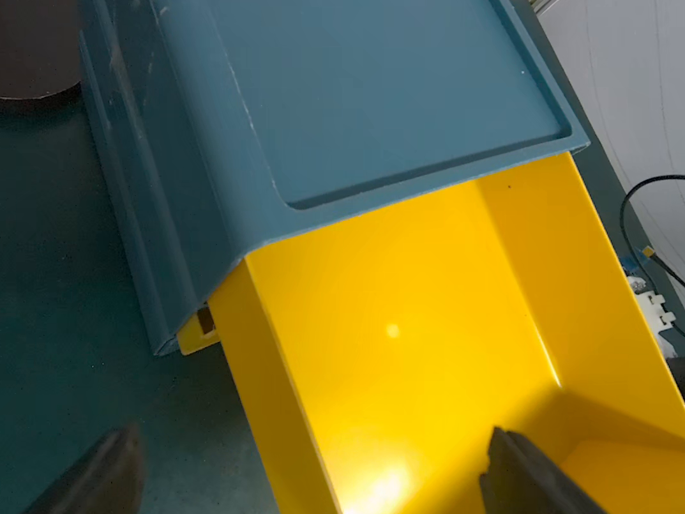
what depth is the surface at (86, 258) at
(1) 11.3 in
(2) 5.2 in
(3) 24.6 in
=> (1) 11.3 in
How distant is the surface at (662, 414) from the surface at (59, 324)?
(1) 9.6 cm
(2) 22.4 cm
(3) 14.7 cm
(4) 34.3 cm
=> (4) 34.3 cm
